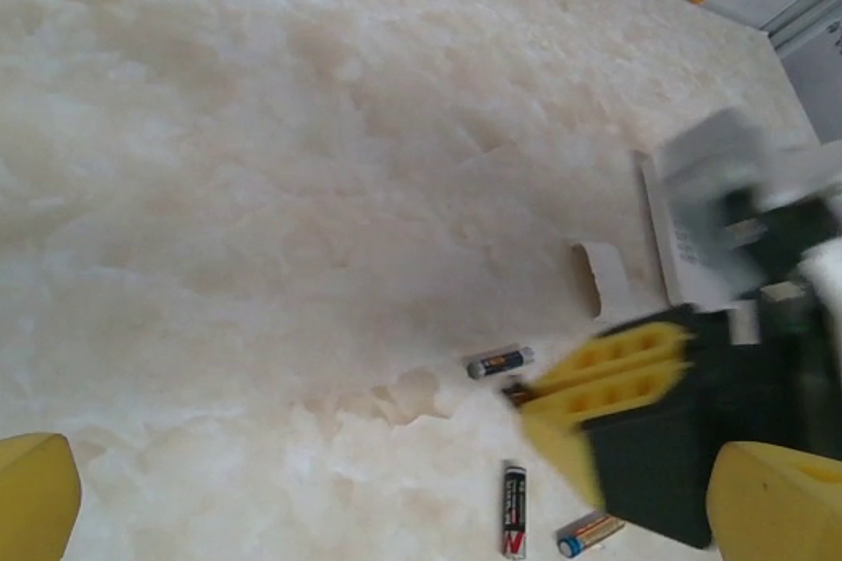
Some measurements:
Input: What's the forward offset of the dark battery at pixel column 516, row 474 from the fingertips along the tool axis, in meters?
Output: around 0.170 meters
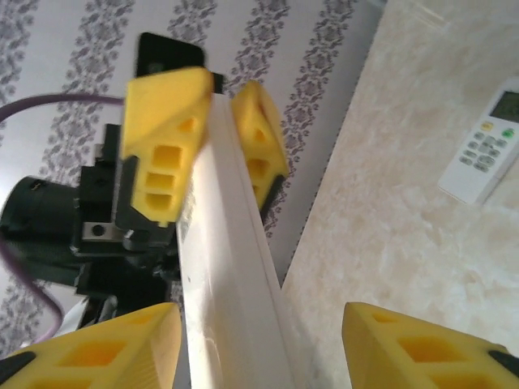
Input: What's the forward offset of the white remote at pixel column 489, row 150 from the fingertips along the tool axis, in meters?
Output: around 0.237 meters
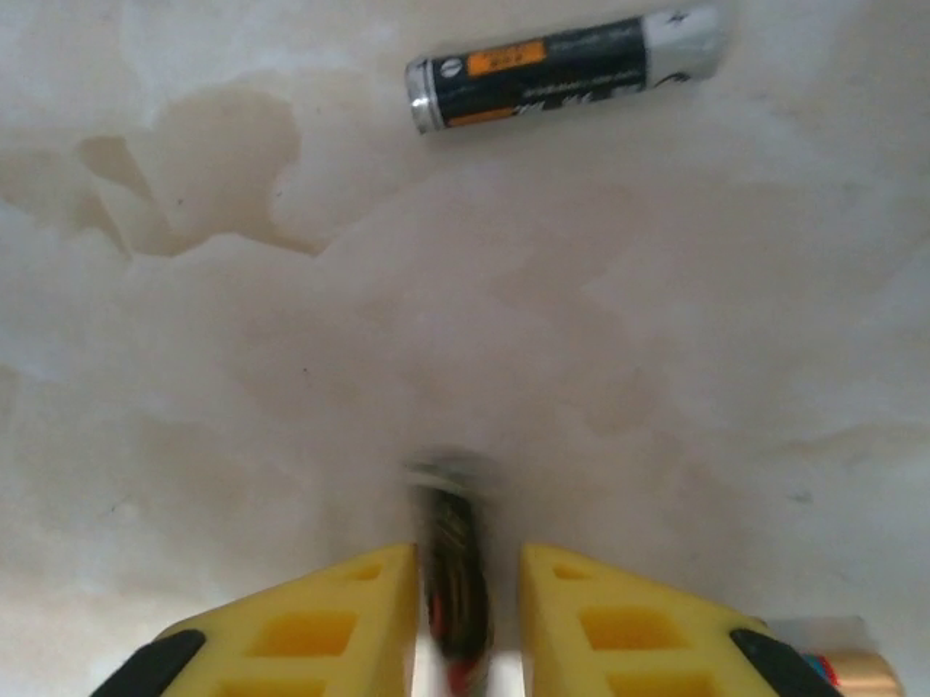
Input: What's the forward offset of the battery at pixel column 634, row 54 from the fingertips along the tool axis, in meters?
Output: around 0.015 meters
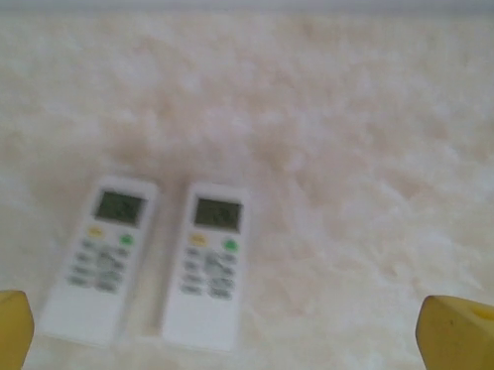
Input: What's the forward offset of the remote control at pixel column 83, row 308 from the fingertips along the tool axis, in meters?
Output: around 0.133 meters
